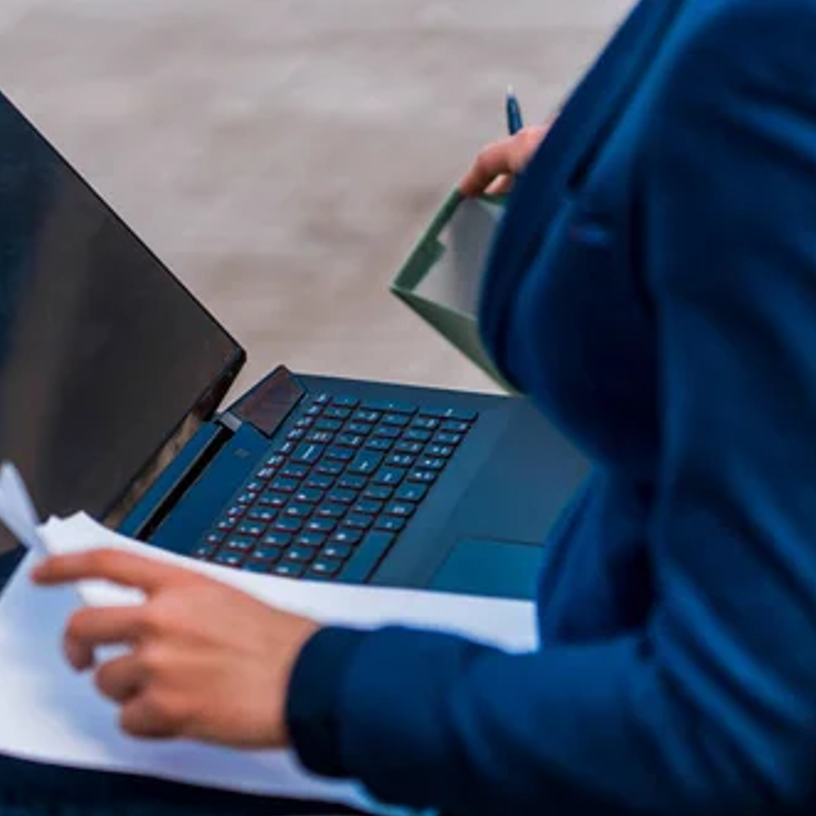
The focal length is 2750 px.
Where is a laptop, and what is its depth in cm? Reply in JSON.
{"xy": [97, 385], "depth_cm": 153.6}
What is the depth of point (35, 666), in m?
1.29
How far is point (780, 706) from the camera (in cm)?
103.6
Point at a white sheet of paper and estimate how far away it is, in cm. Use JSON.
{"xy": [87, 728], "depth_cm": 128.2}
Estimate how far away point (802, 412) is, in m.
1.02
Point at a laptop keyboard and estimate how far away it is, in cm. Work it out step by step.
Position in the image: (336, 489)
Edge pixels: (218, 563), (467, 410)
Span in the image = √((467 − 218)² + (563 − 410)²) = 292 px
True span ≈ 16.1 cm
Distance = focal length × true span ÷ span in the image = 2750 × 16.1 ÷ 292 = 151.6 cm
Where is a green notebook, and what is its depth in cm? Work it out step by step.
Position in the image: (454, 274)
Edge pixels: (454, 193), (467, 358)
Span in the image = √((467 − 454)² + (358 − 193)²) = 166 px
True span ≈ 8.5 cm
Distance = focal length × true span ÷ span in the image = 2750 × 8.5 ÷ 166 = 140.8 cm
